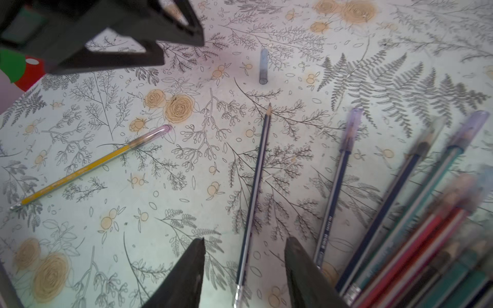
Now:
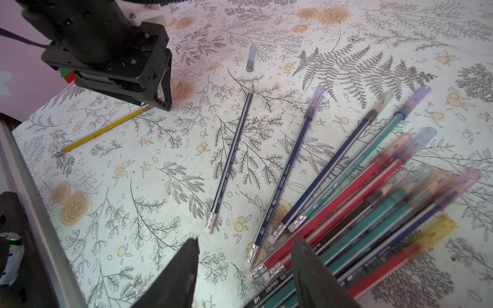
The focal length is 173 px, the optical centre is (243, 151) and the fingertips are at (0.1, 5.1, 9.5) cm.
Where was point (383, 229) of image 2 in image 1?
[459, 307]
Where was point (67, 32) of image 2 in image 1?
out of view
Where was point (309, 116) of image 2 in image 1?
[348, 150]
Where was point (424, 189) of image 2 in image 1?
out of view
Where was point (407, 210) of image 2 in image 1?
[483, 280]
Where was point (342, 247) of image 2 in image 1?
out of view
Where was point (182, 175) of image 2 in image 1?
[192, 228]
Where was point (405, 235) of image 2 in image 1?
out of view
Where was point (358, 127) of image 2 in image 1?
[409, 164]
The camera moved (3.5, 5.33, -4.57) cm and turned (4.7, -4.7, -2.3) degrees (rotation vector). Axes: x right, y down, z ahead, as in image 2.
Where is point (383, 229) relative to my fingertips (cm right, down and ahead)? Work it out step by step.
Same point in image 1: (459, 307)
Lens distortion: small
Without the rotation = (459, 307) rotated by (-4.7, 4.7, 2.3) degrees = (515, 369)
Parallax in y = 369 - 229 = 140 px
Pixels from centre = 369 - 151 = 218 px
Depth = (focal length * move down - pixels from centre * move ahead) / parallax = (173 * 5.33 - 218 * (-4.57)) / 140 = (922.09 - (-996.26)) / 140 = 1918.35 / 140 = 13.7 cm
Right of the camera ≈ 11.1 cm
Down from the camera ≈ 5.8 cm
Offset = (right, down, depth) - fingertips = (11.1, 5.8, 13.7) - (0.1, 5.1, 9.5) = (11.0, 0.7, 4.2) cm
Would the fingertips close on that exact spot? no
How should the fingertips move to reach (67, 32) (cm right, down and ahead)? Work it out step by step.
Same point in image 1: out of view, so can't triangulate
Depth by eye ≈ 12.9 cm
Right of the camera ≈ -13.2 cm
Down from the camera ≈ -8.3 cm
Offset = (right, down, depth) - fingertips = (-13.2, -8.3, 12.9) - (0.1, 5.1, 9.5) = (-13.3, -13.4, 3.4) cm
Would the fingertips close on that exact spot? no
